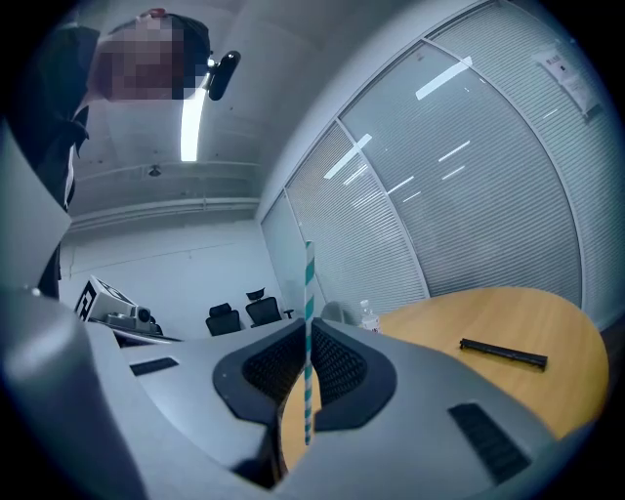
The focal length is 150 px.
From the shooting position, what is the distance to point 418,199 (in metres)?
0.838

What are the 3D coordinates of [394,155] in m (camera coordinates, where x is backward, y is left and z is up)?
(-0.890, -0.579, 0.664)

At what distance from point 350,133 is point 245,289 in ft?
8.721

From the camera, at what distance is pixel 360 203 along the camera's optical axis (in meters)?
1.180

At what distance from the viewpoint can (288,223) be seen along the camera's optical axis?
6.773 feet

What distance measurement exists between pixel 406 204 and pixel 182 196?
10.738 feet

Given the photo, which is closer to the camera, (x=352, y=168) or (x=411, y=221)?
(x=411, y=221)

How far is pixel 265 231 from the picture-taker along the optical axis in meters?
2.720

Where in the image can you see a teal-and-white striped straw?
(310,343)

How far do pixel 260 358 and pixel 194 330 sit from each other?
9.282 feet

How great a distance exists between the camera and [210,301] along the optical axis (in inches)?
81.08

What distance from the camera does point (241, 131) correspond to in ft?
6.175

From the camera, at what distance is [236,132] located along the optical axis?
178.9 centimetres

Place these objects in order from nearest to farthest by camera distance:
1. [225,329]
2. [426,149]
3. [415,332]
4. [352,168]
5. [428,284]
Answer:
[415,332], [426,149], [428,284], [352,168], [225,329]

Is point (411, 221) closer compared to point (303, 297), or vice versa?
point (411, 221)

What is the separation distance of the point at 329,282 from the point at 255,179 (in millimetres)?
2446

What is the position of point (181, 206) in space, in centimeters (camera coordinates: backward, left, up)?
(-184.7, 212.9, 65.6)

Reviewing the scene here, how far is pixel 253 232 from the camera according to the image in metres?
2.798
